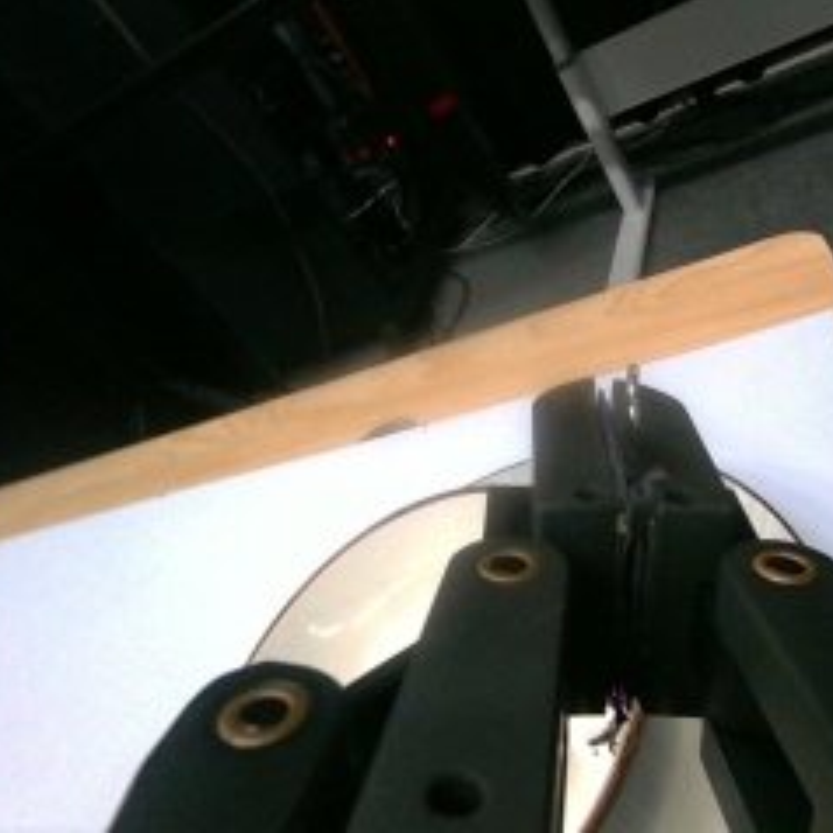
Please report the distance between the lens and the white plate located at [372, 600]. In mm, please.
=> 212mm.
